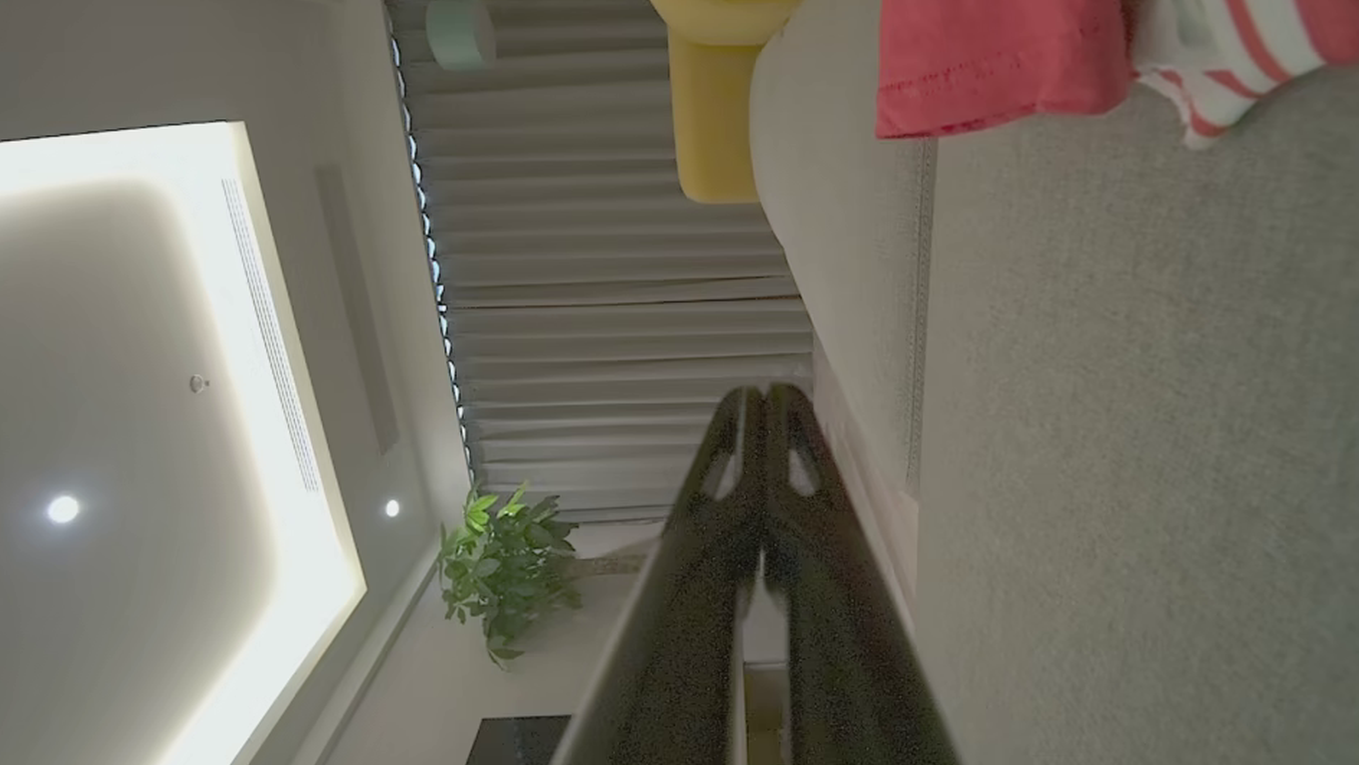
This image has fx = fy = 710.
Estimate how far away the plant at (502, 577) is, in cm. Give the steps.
True size ≈ 59.0 cm
Opposite edges: (440, 582), (567, 572)
Size in pixels = √((567 - 440)² + (582 - 572)²) = 127 px
Distance from the camera = focal length · true size / size in pixels = 710 · 59.0 / 127 = 329.8 cm
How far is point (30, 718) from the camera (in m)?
1.792
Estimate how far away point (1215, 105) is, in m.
0.148
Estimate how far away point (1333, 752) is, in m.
0.132
